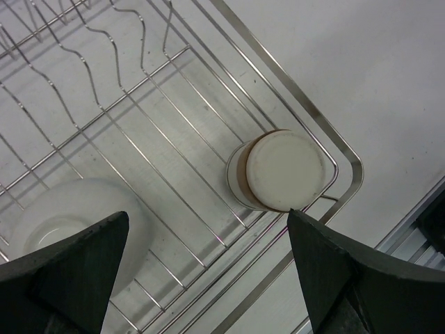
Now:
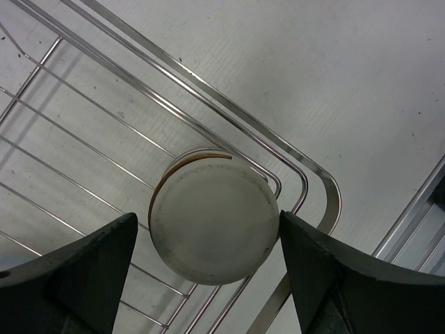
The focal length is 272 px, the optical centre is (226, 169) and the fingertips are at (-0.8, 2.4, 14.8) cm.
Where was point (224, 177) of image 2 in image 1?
[293, 141]
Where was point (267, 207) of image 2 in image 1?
[318, 165]
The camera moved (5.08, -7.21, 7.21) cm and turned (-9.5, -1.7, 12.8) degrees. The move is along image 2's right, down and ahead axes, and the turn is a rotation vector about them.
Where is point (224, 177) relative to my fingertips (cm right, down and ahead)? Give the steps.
Same point in image 1: (293, 141)
Lens distortion: small
Corrected for the turn = (293, 141) rotated by (9.5, 1.7, -12.8) degrees = (291, 78)
Parallax in y = 78 - 177 = -99 px
Pixels from centre = 78 - 169 = -91 px
Depth = (focal length * move down - pixels from centre * move ahead) / parallax = (272 * (-7.21) - (-91) * 7.21) / (-99) = (-1961.12 - (-656.11)) / (-99) = -1305.01 / (-99) = 13.2 cm
Right of the camera = (x - centre x) * depth / focal length = (224 - 226) * 13.2 / 272 = -0.1 cm
Down from the camera = (y - centre y) * depth / focal length = (177 - 169) * 13.2 / 272 = 0.4 cm
From the fingertips = (right, down, depth) - fingertips = (-0.1, 0.4, 13.2) - (-0.8, 2.4, 14.8) = (0.7, -2.0, -1.6) cm
Is that point where the fingertips would close? no
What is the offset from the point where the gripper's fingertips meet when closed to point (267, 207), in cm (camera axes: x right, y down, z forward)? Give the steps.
Same point in image 1: (318, 165)
Lens distortion: small
Corrected for the turn = (318, 165) rotated by (9.5, 1.7, -12.8) degrees = (321, 97)
Parallax in y = 97 - 207 = -110 px
Pixels from centre = 97 - 169 = -72 px
Depth = (focal length * move down - pixels from centre * move ahead) / parallax = (272 * (-7.21) - (-72) * 7.21) / (-110) = (-1961.12 - (-519.12)) / (-110) = -1442 / (-110) = 13.1 cm
Right of the camera = (x - centre x) * depth / focal length = (267 - 226) * 13.1 / 272 = 2.0 cm
Down from the camera = (y - centre y) * depth / focal length = (207 - 169) * 13.1 / 272 = 1.8 cm
From the fingertips = (right, down, depth) - fingertips = (2.0, 1.8, 13.1) - (-0.8, 2.4, 14.8) = (2.8, -0.6, -1.7) cm
Is that point where the fingertips would close? maybe
